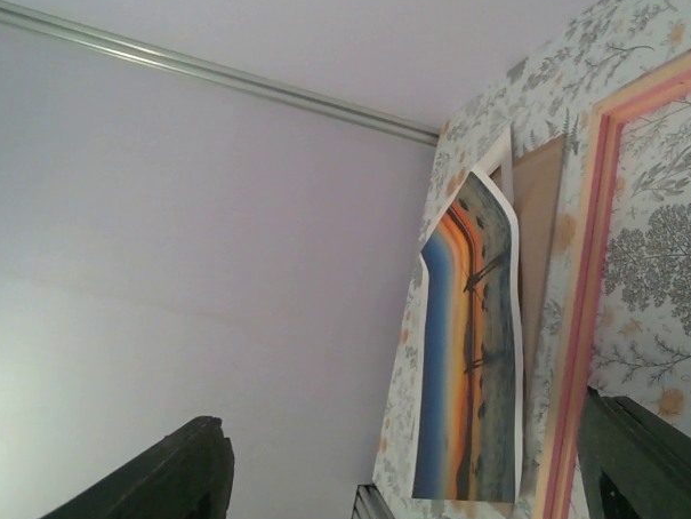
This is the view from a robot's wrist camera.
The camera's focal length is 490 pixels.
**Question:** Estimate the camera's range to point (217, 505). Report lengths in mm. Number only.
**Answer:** 90

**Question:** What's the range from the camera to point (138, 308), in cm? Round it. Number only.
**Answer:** 92

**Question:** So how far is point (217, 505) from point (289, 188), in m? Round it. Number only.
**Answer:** 0.90

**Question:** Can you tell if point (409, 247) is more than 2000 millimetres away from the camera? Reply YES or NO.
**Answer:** NO

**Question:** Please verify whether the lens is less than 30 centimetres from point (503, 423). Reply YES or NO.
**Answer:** NO

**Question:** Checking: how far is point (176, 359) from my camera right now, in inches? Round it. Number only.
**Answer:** 36

